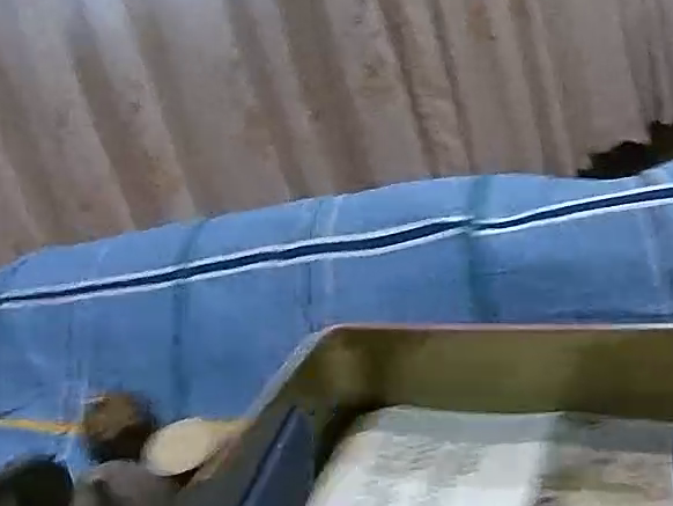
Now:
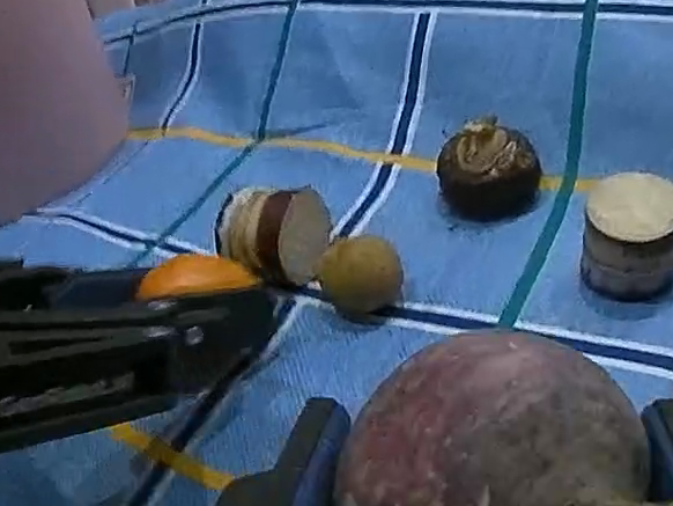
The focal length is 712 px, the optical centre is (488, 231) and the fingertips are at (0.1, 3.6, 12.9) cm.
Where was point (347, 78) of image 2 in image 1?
[35, 363]
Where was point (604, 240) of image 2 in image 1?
[157, 478]
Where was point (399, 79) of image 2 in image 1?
[67, 359]
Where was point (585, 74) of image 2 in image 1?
[180, 334]
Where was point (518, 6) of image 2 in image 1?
[136, 282]
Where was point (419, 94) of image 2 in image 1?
[83, 370]
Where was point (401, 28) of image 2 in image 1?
[63, 316]
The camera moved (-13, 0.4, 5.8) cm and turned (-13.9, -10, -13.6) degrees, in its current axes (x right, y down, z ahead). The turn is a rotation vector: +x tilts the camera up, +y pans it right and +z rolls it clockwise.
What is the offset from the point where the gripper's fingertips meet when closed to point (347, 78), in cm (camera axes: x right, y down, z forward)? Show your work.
Same point in image 1: (35, 363)
Lens distortion: too large to triangulate
Estimated depth ≈ 32.4 cm
Right of the camera ≈ -6.6 cm
Down from the camera ≈ -7.2 cm
From the fingertips = (right, down, depth) − fingertips = (-6.6, -7.2, 32.4) − (0.1, 3.6, 12.9) = (-6.7, -10.8, 19.5) cm
Would the fingertips close on that exact spot? no
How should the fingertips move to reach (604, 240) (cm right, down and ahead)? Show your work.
Same point in image 1: (157, 478)
Lens distortion: too large to triangulate
Estimated depth ≈ 21.4 cm
Right of the camera = (x − centre x) × depth / focal length = (604 − 488) × 21.4 / 712 = 3.5 cm
Down from the camera = (y − centre y) × depth / focal length = (240 − 231) × 21.4 / 712 = 0.3 cm
From the fingertips = (right, down, depth) − fingertips = (3.5, 0.3, 21.4) − (0.1, 3.6, 12.9) = (3.4, -3.3, 8.5) cm
Would the fingertips close on that exact spot? no
